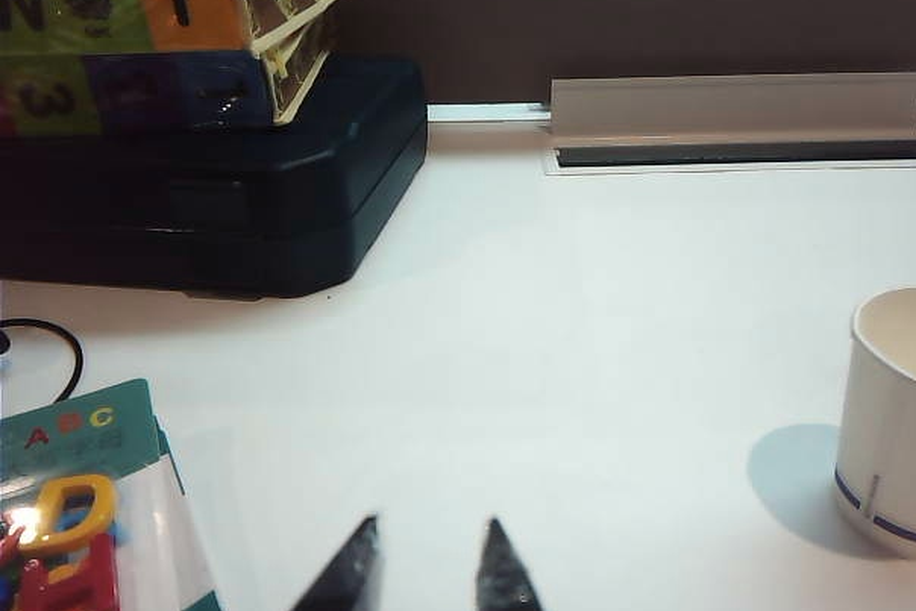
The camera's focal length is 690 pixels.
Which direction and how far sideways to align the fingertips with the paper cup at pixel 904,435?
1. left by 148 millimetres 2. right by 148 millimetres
2

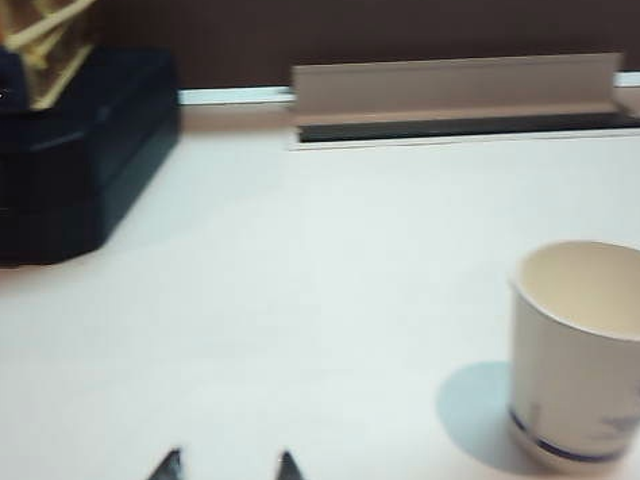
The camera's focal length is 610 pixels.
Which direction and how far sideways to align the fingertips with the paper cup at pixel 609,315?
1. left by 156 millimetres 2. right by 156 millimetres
2

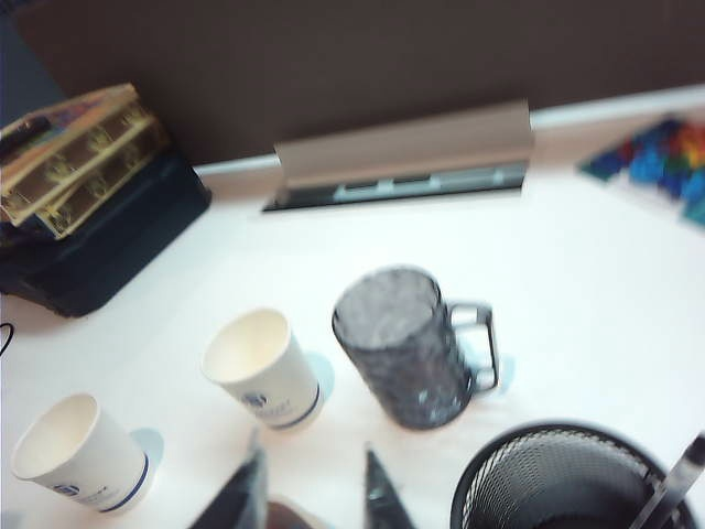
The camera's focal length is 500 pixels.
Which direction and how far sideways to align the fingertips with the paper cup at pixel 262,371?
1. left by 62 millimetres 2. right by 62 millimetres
1

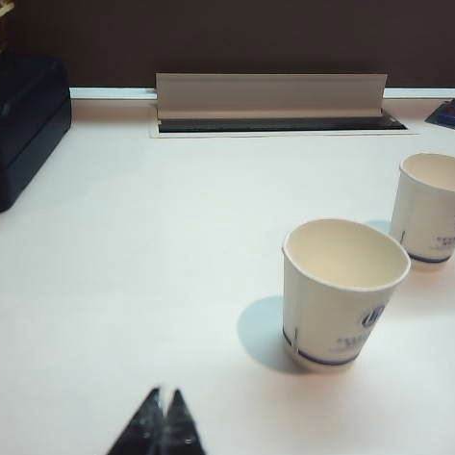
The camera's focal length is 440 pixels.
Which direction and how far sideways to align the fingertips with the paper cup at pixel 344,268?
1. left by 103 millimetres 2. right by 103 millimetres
2

